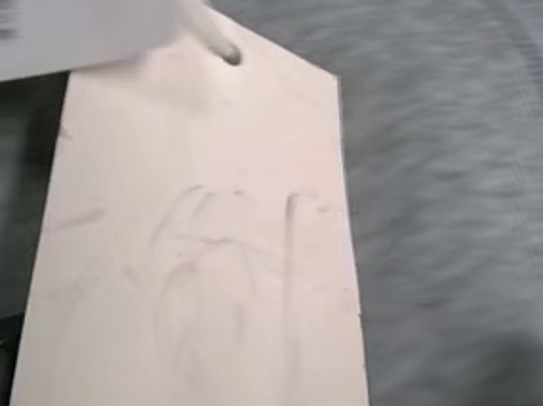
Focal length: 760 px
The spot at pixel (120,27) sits 4.3 in from the camera.
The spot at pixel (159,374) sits 3.4 in from the camera.
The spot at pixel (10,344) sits 3.3 in from the camera.
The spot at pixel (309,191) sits 4.4 in from the camera.
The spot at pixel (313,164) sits 4.6 in from the camera.
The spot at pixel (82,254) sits 3.6 in from the camera.
